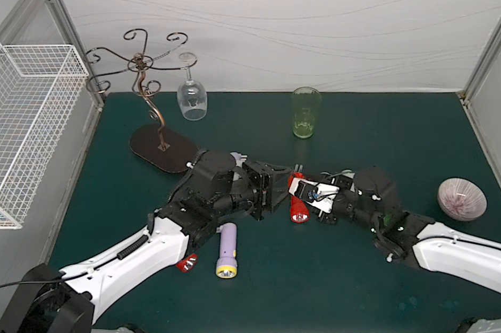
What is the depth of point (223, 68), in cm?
118.1
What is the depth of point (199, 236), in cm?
61.2
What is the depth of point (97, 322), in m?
0.469
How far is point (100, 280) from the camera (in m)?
0.463
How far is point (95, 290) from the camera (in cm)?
45.0
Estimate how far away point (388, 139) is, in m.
1.148
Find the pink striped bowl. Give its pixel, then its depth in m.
(463, 199), 0.984 m
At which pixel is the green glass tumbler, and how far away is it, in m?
(307, 100), 1.069 m
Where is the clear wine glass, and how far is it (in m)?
(193, 98), 0.914 m
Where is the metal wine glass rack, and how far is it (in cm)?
(167, 149), 108.6 cm
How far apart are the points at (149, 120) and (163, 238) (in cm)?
50.2
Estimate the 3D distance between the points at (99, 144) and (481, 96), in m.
1.174
